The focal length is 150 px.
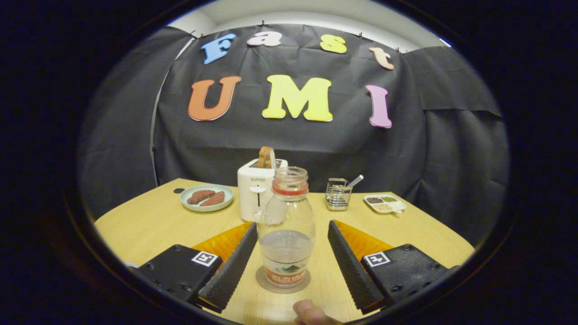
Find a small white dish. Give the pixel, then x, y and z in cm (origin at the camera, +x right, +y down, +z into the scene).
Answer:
(384, 203), at (33.6, 15.0, 45.7)

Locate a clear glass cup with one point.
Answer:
[263, 215]

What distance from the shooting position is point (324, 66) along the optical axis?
2.119 feet

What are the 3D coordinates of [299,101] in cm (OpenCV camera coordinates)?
(2.7, -37.8, 66.5)

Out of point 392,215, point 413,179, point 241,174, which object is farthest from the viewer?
point 413,179

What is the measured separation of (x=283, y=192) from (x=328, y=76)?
83.6 cm

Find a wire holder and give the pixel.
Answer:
[338, 194]

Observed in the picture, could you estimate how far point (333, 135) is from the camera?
684mm

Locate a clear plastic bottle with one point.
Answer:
[287, 226]

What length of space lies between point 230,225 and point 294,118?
586 millimetres

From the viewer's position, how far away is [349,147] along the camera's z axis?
696 millimetres

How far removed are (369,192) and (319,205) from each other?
0.44m

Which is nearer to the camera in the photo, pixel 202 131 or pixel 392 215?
pixel 392 215

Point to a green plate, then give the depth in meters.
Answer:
[207, 197], 0.460 meters

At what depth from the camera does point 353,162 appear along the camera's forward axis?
2.353 feet

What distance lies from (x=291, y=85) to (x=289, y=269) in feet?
2.66

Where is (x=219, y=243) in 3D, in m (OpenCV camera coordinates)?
(-0.059, 0.069, 0.092)

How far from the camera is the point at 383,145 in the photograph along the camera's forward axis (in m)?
0.71

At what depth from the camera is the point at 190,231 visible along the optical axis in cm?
27.9

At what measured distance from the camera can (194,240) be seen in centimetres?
25.2

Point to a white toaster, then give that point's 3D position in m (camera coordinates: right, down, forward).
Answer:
(253, 192), at (-0.095, 0.065, 0.336)

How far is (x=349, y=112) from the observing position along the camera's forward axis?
0.67 metres

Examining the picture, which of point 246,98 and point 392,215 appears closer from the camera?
point 392,215
